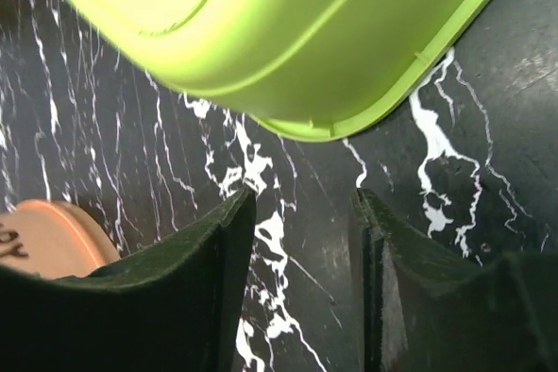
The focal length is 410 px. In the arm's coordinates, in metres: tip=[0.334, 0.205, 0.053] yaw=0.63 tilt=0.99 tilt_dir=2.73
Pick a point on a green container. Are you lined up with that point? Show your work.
Green container: at (291, 17)
Spot straight below the gripper: (356, 183)
Offset right in the image ≈ 0.020 m, after correcting for the viewing angle (in raw pixels, the point is left of the landing spot)
Offset up in the image ≈ 0.056 m
Image right, in the arm's axes = (cos(yaw), sin(yaw)) = (cos(0.63), sin(0.63)) = (0.808, 0.589)
Image up, in the arm's axes = (-sin(yaw), cos(yaw)) = (-0.589, 0.808)
Move = offset right * image right + offset up * image up = 0.020 * (0.808, 0.589) + 0.056 * (-0.589, 0.808) = (-0.017, 0.057) m
Target = tip + move = (0.334, 0.205) + (-0.017, 0.057) = (0.317, 0.262) m
Length of the move = sqrt((-0.017)^2 + 0.057^2) = 0.059 m
Lined up (within 0.02 m)? 0.059 >= 0.02, so no
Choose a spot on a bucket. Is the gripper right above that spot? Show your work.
Bucket: at (46, 240)
Spot straight below the gripper: (356, 183)
Offset right in the image ≈ -0.224 m
Offset up in the image ≈ -0.054 m
Image right, in the arm's axes = (cos(yaw), sin(yaw)) = (cos(0.63), sin(0.63)) = (0.808, 0.589)
Image up, in the arm's axes = (-sin(yaw), cos(yaw)) = (-0.589, 0.808)
Move = offset right * image right + offset up * image up = -0.224 * (0.808, 0.589) + (-0.054) * (-0.589, 0.808) = (-0.149, -0.176) m
Target = tip + move = (0.334, 0.205) + (-0.149, -0.176) = (0.185, 0.029) m
Length of the move = sqrt((-0.149)^2 + (-0.176)^2) = 0.231 m
Lined up (within 0.02 m)? 0.231 >= 0.02, so no
